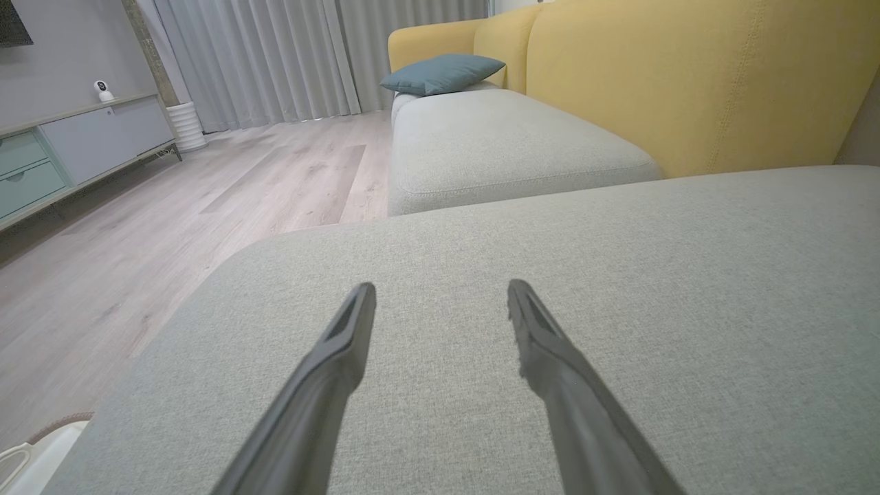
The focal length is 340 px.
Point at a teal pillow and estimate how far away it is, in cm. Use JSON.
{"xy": [443, 71], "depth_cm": 157.4}
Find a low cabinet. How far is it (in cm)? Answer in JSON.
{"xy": [69, 147], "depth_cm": 166.1}
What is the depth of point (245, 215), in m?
1.50
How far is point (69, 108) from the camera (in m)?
1.99
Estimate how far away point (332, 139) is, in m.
2.59
